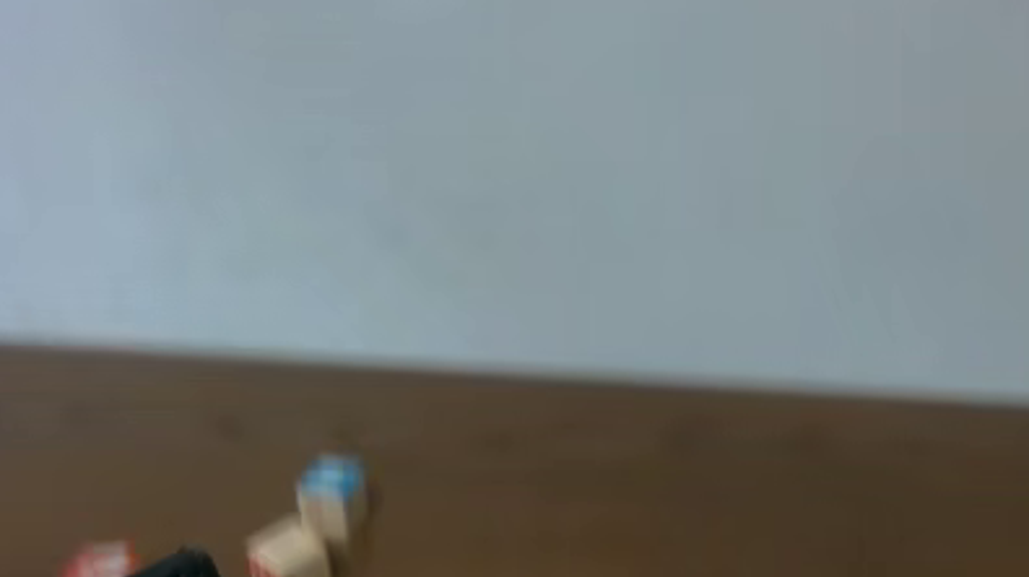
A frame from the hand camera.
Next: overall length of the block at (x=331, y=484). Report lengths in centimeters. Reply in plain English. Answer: Best guess, 5.4 centimetres.
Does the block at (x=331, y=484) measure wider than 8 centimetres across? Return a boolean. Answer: False
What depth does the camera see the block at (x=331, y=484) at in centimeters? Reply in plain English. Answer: About 49.2 centimetres.
